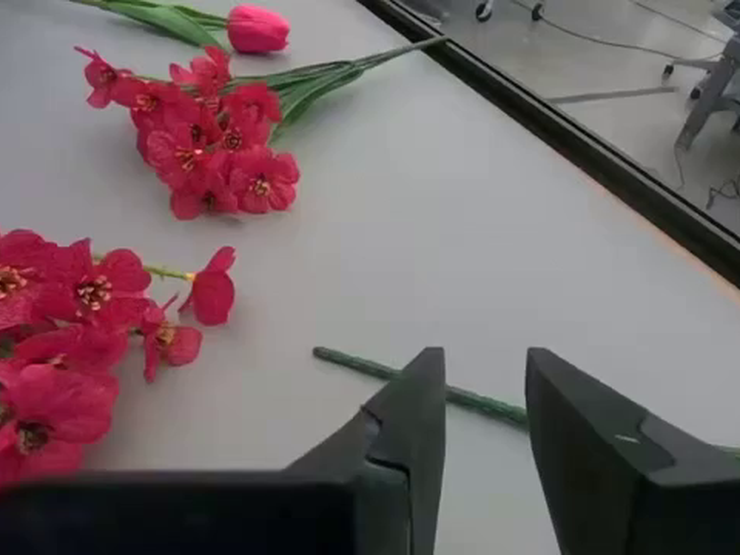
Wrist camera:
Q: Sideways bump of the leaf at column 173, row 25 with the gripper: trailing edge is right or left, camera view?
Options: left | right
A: right
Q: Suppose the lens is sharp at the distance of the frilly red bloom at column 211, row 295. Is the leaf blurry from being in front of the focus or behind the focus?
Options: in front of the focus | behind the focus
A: behind the focus
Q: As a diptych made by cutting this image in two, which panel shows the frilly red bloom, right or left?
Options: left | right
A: left
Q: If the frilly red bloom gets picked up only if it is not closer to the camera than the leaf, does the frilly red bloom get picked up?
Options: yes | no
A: no
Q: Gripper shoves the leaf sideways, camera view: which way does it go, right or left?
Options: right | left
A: left
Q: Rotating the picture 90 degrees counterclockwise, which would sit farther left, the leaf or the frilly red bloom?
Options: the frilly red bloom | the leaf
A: the leaf
